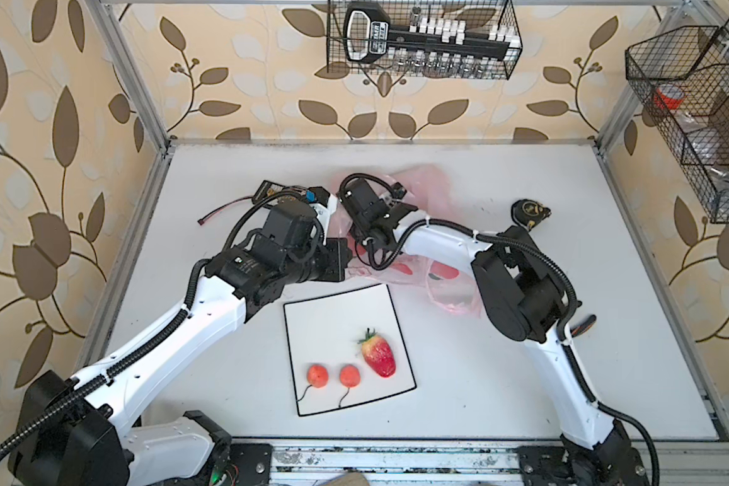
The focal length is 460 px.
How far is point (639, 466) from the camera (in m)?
0.750
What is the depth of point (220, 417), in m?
0.838
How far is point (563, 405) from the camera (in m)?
0.643
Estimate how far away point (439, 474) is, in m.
0.757
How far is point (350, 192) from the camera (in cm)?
80.4
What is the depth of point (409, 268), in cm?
93.9
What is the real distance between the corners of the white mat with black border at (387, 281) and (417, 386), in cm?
20.4
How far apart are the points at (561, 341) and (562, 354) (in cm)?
2.2
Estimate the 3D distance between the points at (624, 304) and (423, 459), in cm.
50.6
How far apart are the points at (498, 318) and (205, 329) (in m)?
0.368
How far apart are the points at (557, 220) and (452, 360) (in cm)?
42.8
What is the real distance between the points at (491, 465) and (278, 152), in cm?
83.7
